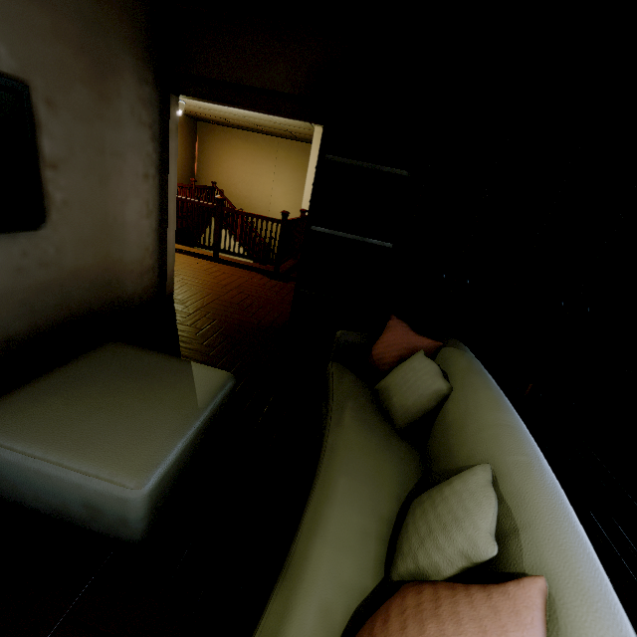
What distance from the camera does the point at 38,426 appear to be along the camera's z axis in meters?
1.40

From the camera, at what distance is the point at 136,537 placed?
1.33 metres

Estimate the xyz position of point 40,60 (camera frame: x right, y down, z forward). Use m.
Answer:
(-1.73, -1.60, 1.98)

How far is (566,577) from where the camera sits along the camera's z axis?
73 centimetres

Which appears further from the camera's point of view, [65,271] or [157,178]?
[157,178]

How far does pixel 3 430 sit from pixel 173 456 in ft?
2.31

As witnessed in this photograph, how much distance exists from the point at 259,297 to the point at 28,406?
3.14 metres

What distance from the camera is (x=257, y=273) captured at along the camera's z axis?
5562 mm

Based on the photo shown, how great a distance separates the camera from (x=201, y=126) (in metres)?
10.9

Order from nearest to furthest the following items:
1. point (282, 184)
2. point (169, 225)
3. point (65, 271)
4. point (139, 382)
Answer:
1. point (139, 382)
2. point (65, 271)
3. point (169, 225)
4. point (282, 184)

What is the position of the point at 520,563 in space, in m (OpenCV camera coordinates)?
(0.51, 0.62, 0.81)

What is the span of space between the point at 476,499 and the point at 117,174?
337cm

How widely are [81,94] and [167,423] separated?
243cm

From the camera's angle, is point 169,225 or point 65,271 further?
point 169,225

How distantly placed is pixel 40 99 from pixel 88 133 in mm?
375

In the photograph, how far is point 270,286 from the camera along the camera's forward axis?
5047mm

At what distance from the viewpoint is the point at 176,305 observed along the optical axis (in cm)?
372

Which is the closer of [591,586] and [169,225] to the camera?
[591,586]

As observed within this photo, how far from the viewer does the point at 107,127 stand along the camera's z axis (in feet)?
8.38

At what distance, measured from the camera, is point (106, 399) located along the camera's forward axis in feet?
5.33

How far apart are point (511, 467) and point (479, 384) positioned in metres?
0.50

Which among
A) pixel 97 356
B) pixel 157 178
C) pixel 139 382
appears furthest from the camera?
pixel 157 178

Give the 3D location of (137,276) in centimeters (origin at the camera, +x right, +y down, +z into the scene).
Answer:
(-189, -44, 333)
